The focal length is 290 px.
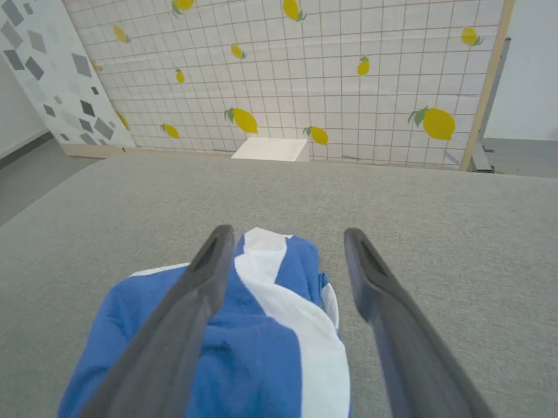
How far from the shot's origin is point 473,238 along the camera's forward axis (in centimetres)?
25.4

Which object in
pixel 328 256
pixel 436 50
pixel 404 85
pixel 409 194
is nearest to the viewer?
pixel 328 256

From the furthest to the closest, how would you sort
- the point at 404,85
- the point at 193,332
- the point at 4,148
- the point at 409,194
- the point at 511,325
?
1. the point at 4,148
2. the point at 404,85
3. the point at 409,194
4. the point at 511,325
5. the point at 193,332

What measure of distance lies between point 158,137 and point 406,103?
904 millimetres

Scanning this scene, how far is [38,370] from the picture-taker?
0.739 ft

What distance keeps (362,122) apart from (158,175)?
23.35 inches

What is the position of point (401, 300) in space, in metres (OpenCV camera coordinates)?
(0.032, 0.024, 0.075)

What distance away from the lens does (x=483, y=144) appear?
88.9cm

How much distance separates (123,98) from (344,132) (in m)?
0.829

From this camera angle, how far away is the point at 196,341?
72 millimetres

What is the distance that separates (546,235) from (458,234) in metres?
0.072

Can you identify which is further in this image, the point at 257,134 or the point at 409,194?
the point at 257,134

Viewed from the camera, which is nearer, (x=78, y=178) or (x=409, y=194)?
(x=409, y=194)

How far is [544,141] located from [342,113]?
0.610 metres

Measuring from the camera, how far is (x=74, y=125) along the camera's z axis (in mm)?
1269

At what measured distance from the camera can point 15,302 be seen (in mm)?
286

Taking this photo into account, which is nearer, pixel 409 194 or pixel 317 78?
pixel 409 194

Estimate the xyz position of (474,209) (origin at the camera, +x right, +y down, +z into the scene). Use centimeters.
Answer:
(19.5, 0.0, 28.5)

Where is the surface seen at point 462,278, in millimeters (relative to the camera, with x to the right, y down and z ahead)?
(145, 55, 224)

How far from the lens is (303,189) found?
353mm

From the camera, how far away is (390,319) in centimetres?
7.2

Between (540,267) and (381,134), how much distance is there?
65.1cm

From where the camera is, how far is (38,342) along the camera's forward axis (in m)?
0.245
